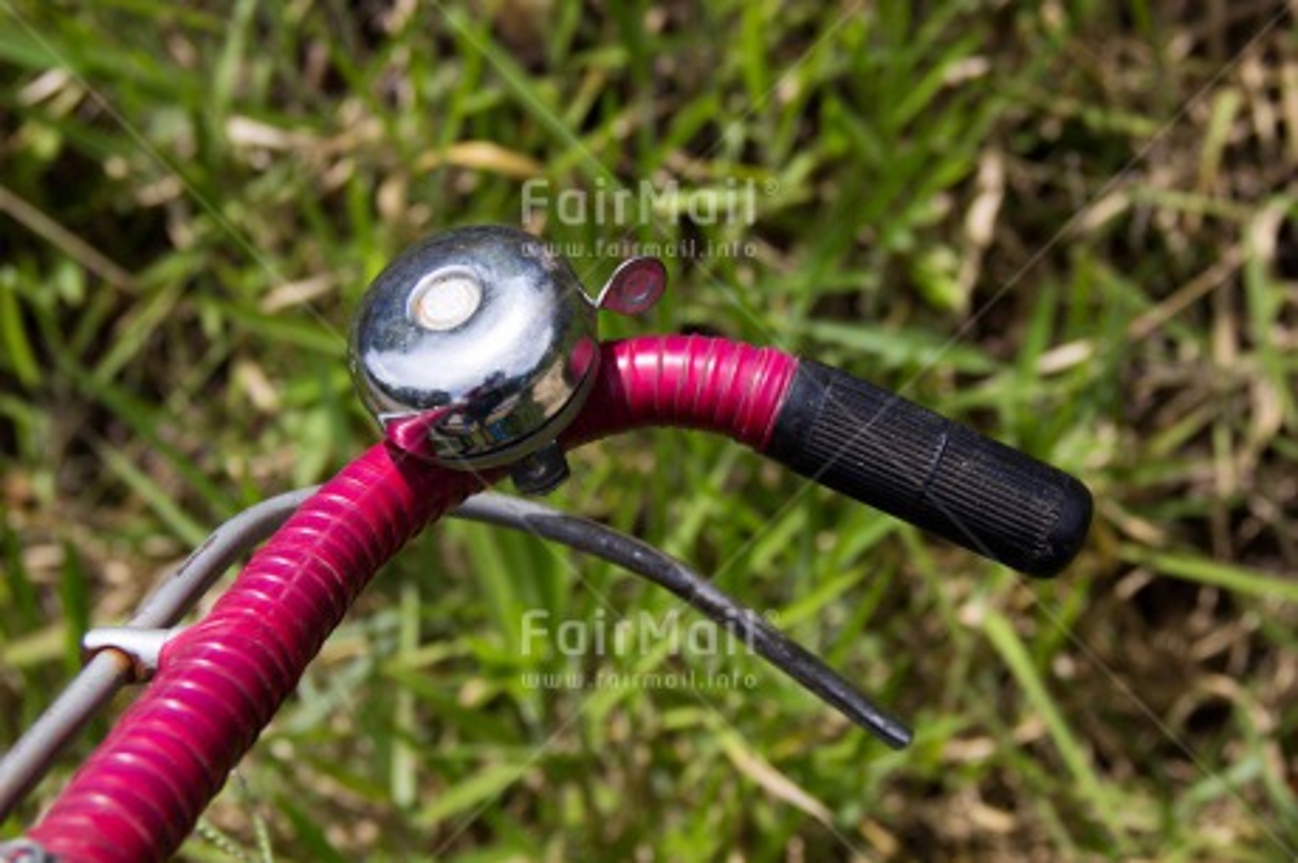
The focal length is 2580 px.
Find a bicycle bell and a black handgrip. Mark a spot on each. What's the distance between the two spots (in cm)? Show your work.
Bicycle bell: at (486, 348), depth ~ 64.3 cm
Black handgrip: at (929, 472), depth ~ 66.6 cm
Gap across the image ~ 11.7 cm
Depth gap = 66.6 - 64.3 = 2.3 cm
Total distance = sqrt(gap across the image**2 + depth gap**2) = sqrt(11.7**2 + 2.3**2) = 11.9 cm
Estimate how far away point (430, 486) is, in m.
0.667
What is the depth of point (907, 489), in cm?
67.0
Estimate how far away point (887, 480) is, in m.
0.670
